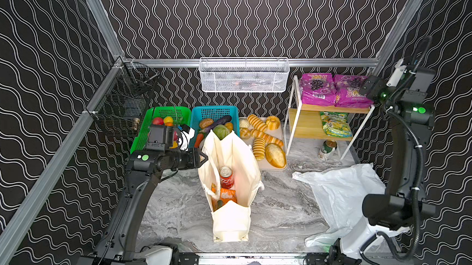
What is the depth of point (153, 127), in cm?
53.8
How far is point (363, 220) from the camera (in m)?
0.558
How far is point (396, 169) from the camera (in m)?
0.481
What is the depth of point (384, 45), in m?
0.893
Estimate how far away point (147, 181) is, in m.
0.458
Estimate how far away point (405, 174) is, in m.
0.457
